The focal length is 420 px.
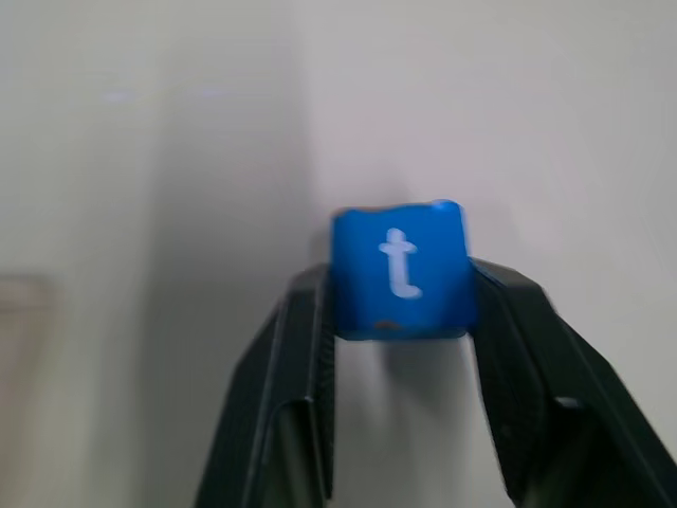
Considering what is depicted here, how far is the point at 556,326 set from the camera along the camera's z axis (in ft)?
0.221

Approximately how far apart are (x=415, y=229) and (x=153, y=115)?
0.097 meters

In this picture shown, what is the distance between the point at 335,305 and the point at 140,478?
0.058 m

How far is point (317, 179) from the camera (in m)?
0.125

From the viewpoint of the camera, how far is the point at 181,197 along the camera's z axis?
0.126 m

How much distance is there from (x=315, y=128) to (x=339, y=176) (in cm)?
2.0

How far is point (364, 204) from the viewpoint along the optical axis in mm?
119

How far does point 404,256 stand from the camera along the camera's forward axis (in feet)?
0.312

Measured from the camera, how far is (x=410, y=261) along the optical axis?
0.095 m

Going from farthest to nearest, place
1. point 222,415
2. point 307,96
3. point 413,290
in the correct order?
1. point 307,96
2. point 413,290
3. point 222,415

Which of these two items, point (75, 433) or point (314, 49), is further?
point (314, 49)

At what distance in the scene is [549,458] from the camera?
0.207 feet

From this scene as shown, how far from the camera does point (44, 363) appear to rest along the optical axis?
105mm

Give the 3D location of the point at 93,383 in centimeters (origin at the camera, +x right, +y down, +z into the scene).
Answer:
(-5.9, 3.2, 10.2)

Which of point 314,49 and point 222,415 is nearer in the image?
point 222,415

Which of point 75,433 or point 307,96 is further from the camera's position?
point 307,96

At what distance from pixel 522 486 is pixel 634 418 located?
21mm

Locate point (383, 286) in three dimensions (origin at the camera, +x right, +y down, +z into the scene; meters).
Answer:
(0.011, 0.007, 0.093)

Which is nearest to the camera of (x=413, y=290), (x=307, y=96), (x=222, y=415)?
(x=222, y=415)

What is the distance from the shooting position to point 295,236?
11.5cm

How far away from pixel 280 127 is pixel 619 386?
0.366ft

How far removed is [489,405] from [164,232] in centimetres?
9.6

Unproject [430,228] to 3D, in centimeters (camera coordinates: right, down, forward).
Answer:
(2.2, -0.6, 9.7)
